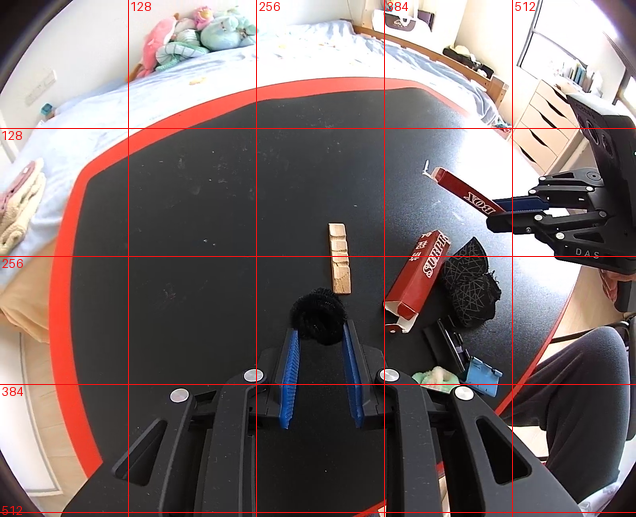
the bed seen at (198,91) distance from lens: 454 mm
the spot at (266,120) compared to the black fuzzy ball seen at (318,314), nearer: The black fuzzy ball seen at (318,314)
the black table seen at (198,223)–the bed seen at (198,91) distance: 543 mm
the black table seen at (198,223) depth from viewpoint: 187 mm
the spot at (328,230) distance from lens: 191 mm
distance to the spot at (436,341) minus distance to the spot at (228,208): -48 mm
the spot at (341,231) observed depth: 188 mm
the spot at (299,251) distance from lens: 181 mm
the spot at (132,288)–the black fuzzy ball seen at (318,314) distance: 157 mm
